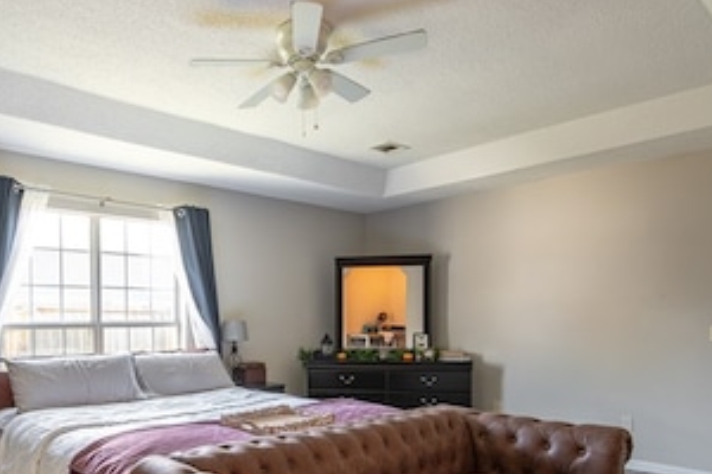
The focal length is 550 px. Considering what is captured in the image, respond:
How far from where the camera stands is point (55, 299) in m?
4.02

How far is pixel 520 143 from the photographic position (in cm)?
531

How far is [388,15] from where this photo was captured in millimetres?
3017

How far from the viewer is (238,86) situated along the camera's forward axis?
12.1 ft

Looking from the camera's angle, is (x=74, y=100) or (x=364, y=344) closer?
(x=74, y=100)

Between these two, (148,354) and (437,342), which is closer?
(148,354)

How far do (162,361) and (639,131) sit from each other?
3909 mm

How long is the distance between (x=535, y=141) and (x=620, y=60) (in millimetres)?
1343

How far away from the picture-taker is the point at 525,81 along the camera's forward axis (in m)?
4.10

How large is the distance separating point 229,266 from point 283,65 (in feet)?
8.96

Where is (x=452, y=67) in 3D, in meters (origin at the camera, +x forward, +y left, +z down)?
(3.75, -0.47, -0.96)

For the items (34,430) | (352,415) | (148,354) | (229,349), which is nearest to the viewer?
(34,430)

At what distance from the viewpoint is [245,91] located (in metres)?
3.80

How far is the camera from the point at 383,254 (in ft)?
22.4

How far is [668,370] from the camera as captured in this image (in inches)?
202

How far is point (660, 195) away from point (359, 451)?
3.86 meters

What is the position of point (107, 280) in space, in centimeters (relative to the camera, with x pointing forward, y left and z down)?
(442, 216, 37)

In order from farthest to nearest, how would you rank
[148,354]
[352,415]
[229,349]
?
[229,349] → [148,354] → [352,415]

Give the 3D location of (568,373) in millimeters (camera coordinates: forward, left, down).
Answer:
(5537, -1793, 1296)

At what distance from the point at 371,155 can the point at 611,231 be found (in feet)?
6.92

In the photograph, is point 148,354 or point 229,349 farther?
point 229,349

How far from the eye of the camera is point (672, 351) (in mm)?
5132

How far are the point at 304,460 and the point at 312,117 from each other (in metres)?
2.86
